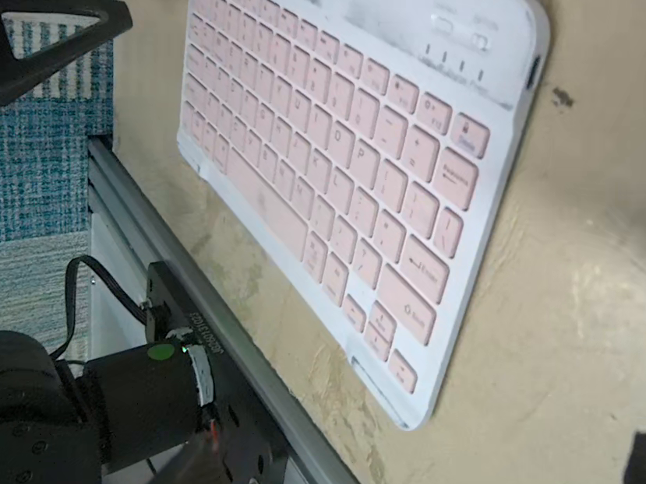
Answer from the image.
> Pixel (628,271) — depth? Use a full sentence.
The estimated depth of pixel (628,271) from the camera is 12.5 centimeters.
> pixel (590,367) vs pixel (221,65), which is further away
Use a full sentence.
Between pixel (221,65) and pixel (590,367), the one that lies farther from the camera is pixel (221,65).
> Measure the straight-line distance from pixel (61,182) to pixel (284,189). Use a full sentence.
Taking depth into account, pixel (61,182) and pixel (284,189) are 42.6 centimeters apart.
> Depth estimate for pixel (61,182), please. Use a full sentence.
Measured from the camera, pixel (61,182) is 61.0 centimeters away.
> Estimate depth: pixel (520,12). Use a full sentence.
Pixel (520,12) is at a depth of 13.2 centimeters.
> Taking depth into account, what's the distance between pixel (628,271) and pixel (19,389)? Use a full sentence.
From pixel (628,271) to pixel (19,389) it is 28.2 centimeters.
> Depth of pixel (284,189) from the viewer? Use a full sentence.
Along the camera's viewing axis, pixel (284,189) is 26.7 centimeters out.
